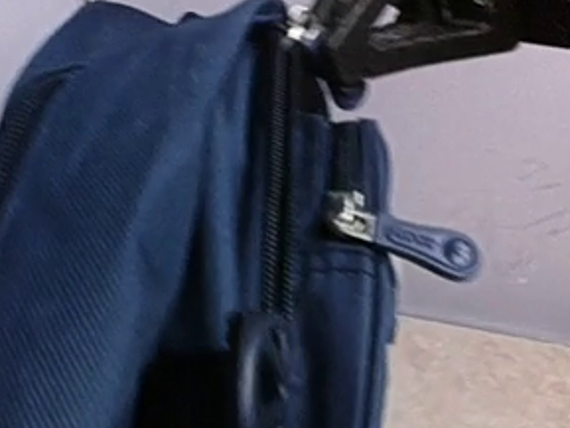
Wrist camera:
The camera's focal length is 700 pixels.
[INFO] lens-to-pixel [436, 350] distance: 73 centimetres
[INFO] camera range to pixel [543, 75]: 70 centimetres
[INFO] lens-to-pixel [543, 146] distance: 73 centimetres
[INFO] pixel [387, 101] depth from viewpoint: 78 centimetres
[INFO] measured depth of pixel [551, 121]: 72 centimetres
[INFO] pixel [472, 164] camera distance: 77 centimetres
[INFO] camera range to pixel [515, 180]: 76 centimetres
